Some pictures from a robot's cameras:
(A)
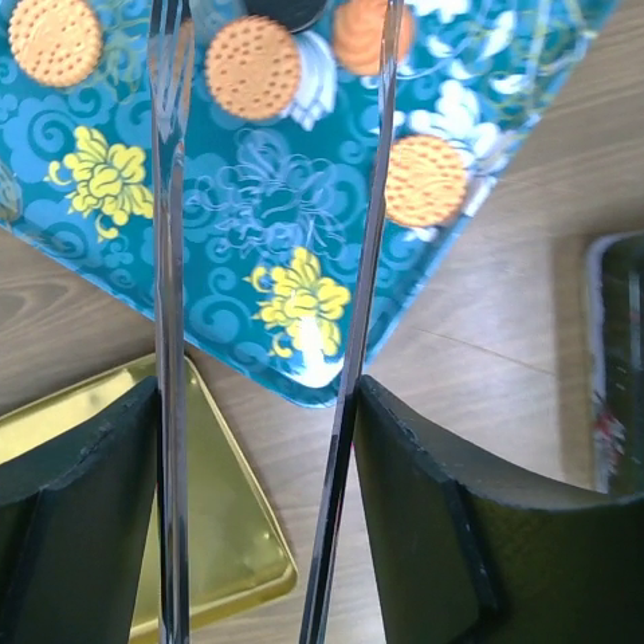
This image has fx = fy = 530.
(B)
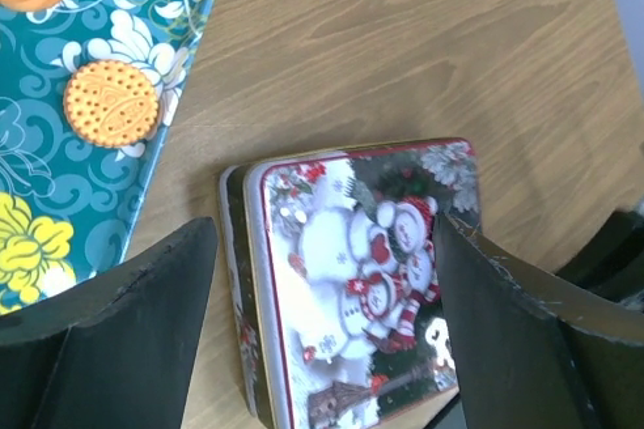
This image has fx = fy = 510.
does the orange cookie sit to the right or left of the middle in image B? left
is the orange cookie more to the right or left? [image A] left
